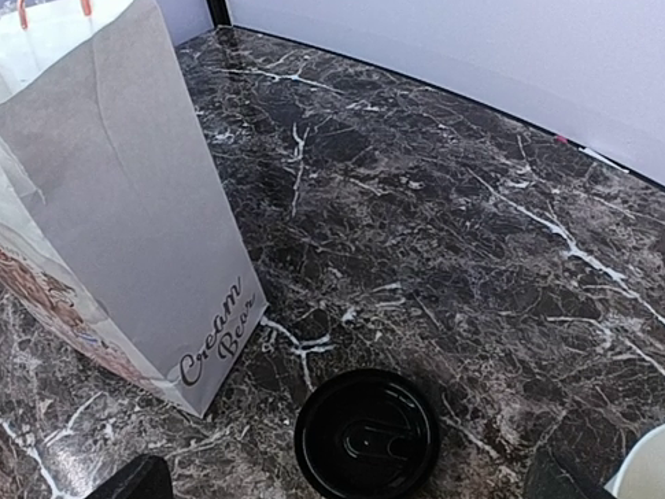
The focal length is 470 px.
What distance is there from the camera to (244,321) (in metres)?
0.35

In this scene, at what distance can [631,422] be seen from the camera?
0.27 m

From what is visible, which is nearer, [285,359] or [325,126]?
[285,359]

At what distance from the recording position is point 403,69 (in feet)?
2.15

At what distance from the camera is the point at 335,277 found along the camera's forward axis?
0.40m

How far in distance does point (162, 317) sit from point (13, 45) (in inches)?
8.94

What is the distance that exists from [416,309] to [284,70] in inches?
18.61

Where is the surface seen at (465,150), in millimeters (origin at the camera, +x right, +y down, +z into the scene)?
(145, -109, 493)

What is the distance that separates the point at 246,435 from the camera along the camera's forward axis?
1.038ft

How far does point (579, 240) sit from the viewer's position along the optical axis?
0.39 metres

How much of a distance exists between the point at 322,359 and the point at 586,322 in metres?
0.21

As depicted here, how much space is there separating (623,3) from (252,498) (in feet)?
1.77

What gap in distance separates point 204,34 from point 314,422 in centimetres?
84.3

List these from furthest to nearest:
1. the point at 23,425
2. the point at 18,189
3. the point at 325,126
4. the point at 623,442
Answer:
the point at 325,126
the point at 23,425
the point at 623,442
the point at 18,189

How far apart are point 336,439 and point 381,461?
0.105 feet

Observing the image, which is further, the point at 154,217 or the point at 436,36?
the point at 436,36

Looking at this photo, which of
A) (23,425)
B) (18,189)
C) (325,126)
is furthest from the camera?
(325,126)

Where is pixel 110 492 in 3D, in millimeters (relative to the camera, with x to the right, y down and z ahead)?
(-42, 45, 73)

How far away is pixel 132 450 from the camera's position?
12.45 inches

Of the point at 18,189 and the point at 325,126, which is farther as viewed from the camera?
the point at 325,126

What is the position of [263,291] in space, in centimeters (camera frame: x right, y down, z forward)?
(-5.9, 3.6, 40.4)

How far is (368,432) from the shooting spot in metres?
0.28

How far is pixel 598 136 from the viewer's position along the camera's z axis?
1.559ft
